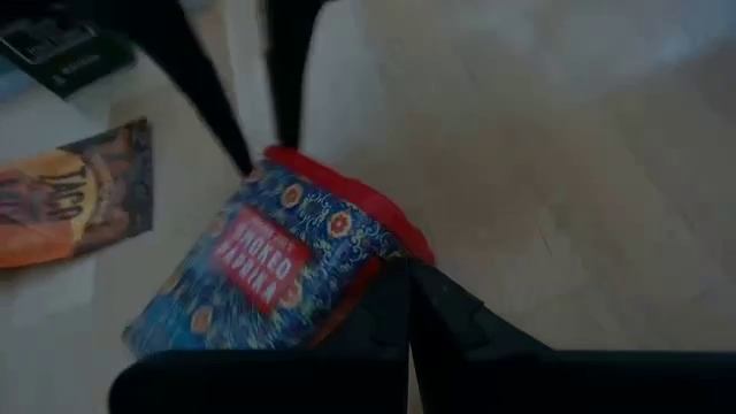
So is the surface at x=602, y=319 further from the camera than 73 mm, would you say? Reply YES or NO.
YES

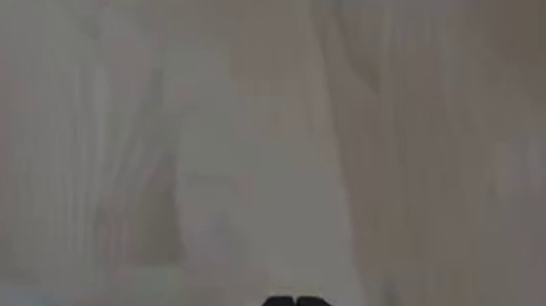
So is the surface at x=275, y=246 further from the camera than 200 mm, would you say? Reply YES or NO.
NO

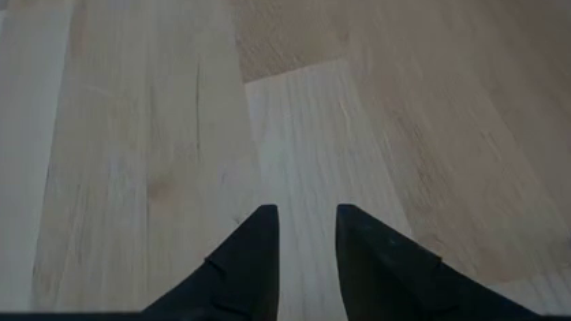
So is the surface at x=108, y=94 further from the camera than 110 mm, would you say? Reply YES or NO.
YES

